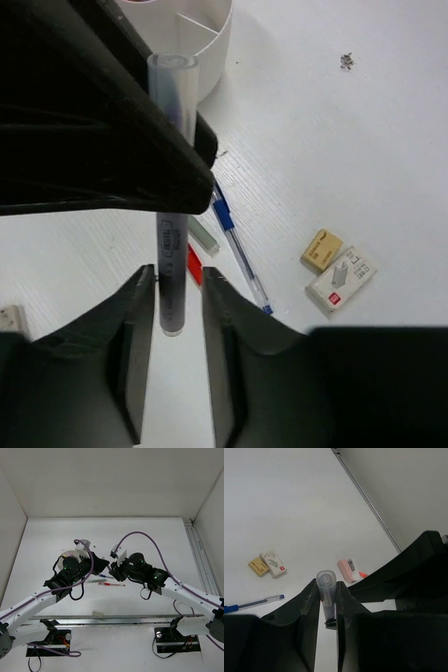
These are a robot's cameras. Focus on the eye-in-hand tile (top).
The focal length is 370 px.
gripper opening for the cream eraser near column 320, row 251 = 2 centimeters.
width (the labelled white eraser near column 343, row 278) = 3 centimeters.
approx. length of the labelled white eraser near column 343, row 278 = 6 centimeters.
shallower of the white cup near column 209, row 46 and the blue pen near column 240, row 253 = The white cup.
the cream eraser near column 320, row 251 camera depth = 32 centimeters.
the labelled white eraser near column 343, row 278 observed depth = 31 centimeters.
